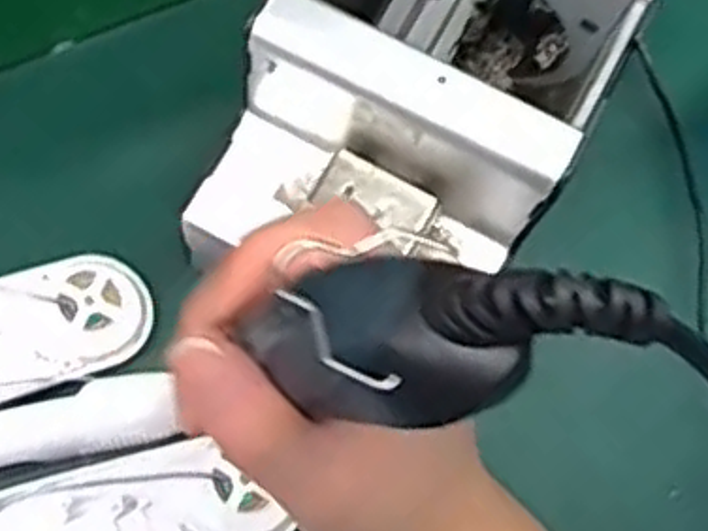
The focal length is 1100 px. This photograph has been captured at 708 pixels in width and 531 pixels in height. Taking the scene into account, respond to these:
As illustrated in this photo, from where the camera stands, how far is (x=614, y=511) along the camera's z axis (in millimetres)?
519

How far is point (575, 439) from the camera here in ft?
1.744

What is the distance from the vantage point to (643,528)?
20.22 inches

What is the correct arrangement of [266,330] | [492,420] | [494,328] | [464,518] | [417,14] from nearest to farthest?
[494,328], [266,330], [464,518], [417,14], [492,420]

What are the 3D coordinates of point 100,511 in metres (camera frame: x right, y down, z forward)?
(-0.106, 0.103, 0.457)

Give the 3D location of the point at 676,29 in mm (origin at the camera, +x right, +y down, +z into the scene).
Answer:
(164, -121, 575)

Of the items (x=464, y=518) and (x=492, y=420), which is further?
(x=492, y=420)

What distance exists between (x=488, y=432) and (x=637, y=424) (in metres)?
0.069

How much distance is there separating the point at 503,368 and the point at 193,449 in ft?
0.898

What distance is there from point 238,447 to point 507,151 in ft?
0.557

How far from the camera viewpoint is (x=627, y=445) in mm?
524

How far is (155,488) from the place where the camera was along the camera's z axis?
1.536 feet

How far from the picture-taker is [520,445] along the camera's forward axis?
0.538 metres

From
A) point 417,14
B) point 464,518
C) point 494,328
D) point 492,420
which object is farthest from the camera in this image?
point 492,420

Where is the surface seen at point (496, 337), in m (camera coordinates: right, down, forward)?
(0.027, 0.014, 0.213)

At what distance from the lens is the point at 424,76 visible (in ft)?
1.293

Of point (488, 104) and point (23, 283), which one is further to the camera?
point (23, 283)

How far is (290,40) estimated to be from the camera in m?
0.400

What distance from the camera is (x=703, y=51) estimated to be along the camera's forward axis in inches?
22.70

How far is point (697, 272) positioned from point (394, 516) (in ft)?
0.929

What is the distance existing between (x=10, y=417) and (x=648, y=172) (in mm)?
322

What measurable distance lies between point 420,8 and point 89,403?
212 millimetres

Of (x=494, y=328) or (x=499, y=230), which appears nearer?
(x=494, y=328)
